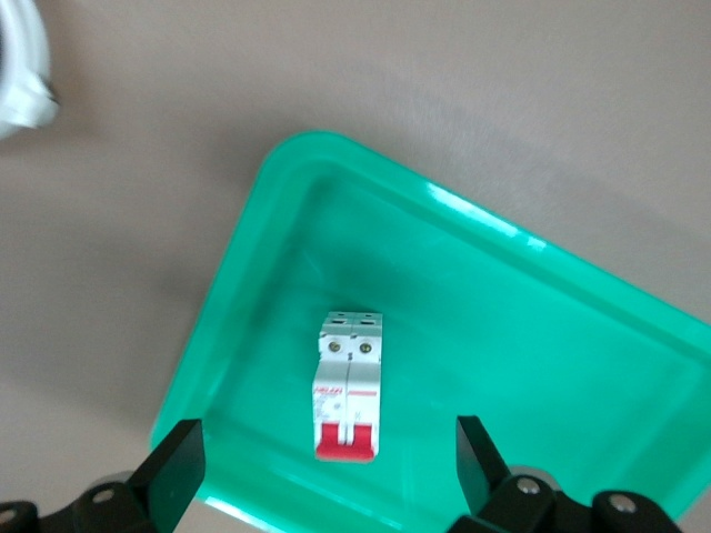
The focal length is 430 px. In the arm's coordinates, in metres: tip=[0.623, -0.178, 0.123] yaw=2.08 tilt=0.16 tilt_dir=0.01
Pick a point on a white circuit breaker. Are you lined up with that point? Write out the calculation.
White circuit breaker: pixel (347, 382)
Spot straight below the gripper: (348, 337)
Gap right in the image ≈ 0.001 m
Gap up in the image ≈ -0.017 m
Image right, in the arm's axes = (cos(yaw), sin(yaw)) = (cos(2.08), sin(2.08)) = (-0.487, 0.873)
Image up, in the arm's axes = (-sin(yaw), cos(yaw)) = (-0.873, -0.487)
Move = gap right × image right + gap up × image up = 0.001 × (-0.487, 0.873) + (-0.017) × (-0.873, -0.487) = (0.014, 0.009) m
New position = tip + move = (0.623, -0.178) + (0.014, 0.009) = (0.637, -0.169) m
Length of the move = √(0.014² + 0.009²) = 0.017 m
Lined up (within 0.02 m)? 0.017 < 0.02, so yes
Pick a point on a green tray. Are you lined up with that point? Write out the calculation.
Green tray: pixel (583, 374)
Spot straight below the gripper: (348, 337)
Gap right in the image ≈ 0.152 m
Gap up in the image ≈ -0.043 m
Image right, in the arm's axes = (cos(yaw), sin(yaw)) = (cos(2.08), sin(2.08)) = (-0.487, 0.873)
Image up, in the arm's axes = (-sin(yaw), cos(yaw)) = (-0.873, -0.487)
Move = gap right × image right + gap up × image up = 0.152 × (-0.487, 0.873) + (-0.043) × (-0.873, -0.487) = (-0.036, 0.154) m
New position = tip + move = (0.623, -0.178) + (-0.036, 0.154) = (0.587, -0.024) m
Length of the move = √((-0.036)² + 0.154²) = 0.158 m
Lined up (within 0.02 m)? 0.158 ≥ 0.02, so no
